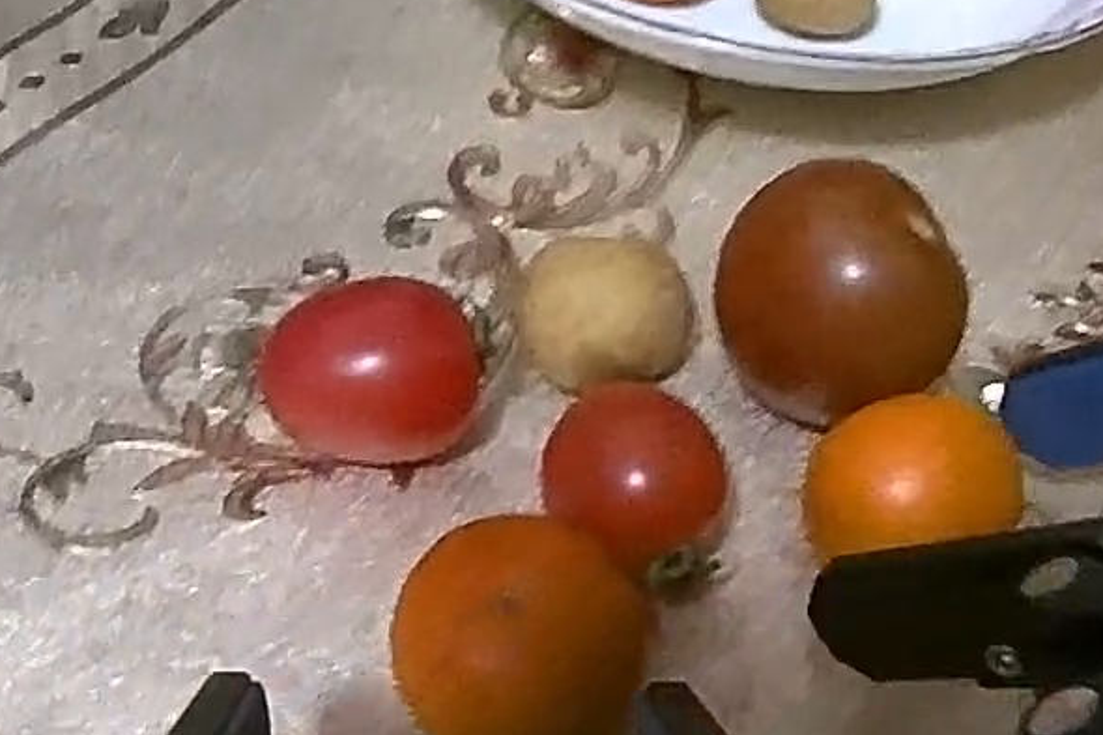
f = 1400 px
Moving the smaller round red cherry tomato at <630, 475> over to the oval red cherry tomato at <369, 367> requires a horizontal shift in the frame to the left.
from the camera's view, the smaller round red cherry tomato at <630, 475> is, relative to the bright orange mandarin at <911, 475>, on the left.
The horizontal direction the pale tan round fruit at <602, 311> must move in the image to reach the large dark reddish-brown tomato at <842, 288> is right.
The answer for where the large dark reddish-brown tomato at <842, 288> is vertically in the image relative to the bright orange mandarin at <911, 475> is up.
